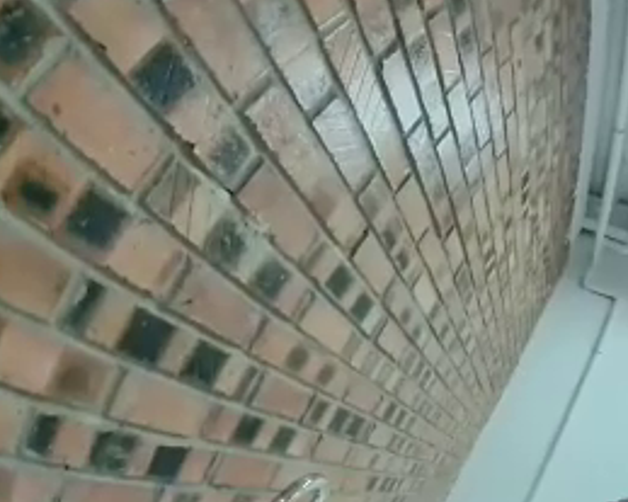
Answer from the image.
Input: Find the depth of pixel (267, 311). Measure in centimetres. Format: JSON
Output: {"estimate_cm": 47.1}
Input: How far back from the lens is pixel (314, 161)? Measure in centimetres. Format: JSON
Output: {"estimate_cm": 46.6}
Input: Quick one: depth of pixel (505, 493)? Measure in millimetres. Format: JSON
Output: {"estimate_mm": 1341}
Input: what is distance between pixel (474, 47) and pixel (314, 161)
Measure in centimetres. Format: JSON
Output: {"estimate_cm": 38.4}
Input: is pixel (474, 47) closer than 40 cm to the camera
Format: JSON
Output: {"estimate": false}
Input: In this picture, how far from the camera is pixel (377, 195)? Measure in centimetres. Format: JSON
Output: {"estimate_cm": 55.6}
